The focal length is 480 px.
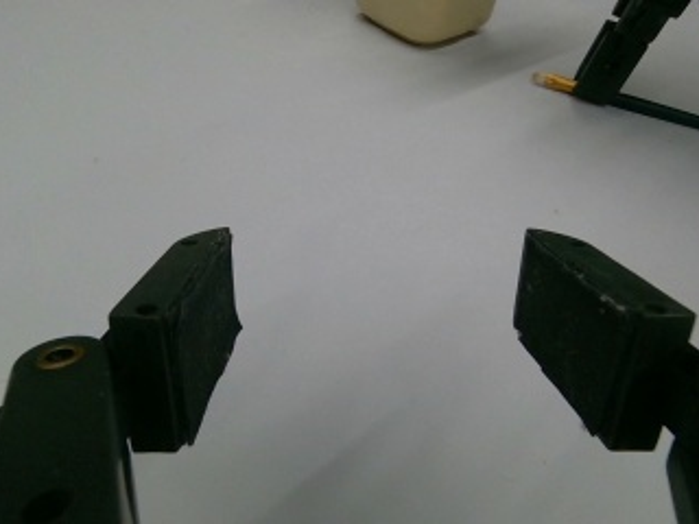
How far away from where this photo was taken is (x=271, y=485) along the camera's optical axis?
0.130m

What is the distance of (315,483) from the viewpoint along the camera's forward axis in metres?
0.132

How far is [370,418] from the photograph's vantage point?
0.480ft

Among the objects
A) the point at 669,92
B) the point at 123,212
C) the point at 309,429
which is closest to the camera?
the point at 309,429

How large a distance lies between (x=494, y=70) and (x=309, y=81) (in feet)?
0.414

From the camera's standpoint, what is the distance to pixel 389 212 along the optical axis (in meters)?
0.211

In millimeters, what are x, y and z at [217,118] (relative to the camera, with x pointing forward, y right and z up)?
(246, -69, 75)

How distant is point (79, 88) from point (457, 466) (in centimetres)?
26.1

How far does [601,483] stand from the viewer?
0.459 feet

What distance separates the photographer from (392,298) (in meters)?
0.179

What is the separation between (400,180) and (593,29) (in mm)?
273

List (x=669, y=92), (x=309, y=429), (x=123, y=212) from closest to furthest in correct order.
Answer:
(x=309, y=429), (x=123, y=212), (x=669, y=92)

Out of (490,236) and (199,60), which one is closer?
(490,236)

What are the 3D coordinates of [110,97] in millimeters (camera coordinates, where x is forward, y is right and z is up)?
(251, -128, 88)

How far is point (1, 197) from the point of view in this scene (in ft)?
0.633

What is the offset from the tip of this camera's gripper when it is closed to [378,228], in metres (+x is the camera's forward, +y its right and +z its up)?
(0.090, 0.004, 0.022)

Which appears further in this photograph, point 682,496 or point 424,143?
point 424,143

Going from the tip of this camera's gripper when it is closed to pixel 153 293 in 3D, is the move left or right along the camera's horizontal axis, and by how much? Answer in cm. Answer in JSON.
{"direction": "left", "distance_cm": 4.0}

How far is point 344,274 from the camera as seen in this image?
18.5cm

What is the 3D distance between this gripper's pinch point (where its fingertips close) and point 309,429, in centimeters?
5.5

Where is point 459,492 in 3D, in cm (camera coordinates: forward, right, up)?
(13.4, 3.1, -6.5)

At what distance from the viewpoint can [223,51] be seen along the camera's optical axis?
0.297 meters

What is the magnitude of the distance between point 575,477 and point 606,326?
0.086 m

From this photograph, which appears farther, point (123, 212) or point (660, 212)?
point (660, 212)

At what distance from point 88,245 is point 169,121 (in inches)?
3.53

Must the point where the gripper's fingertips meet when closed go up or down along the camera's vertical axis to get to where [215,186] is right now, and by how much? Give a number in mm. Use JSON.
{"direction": "up", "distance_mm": 41}
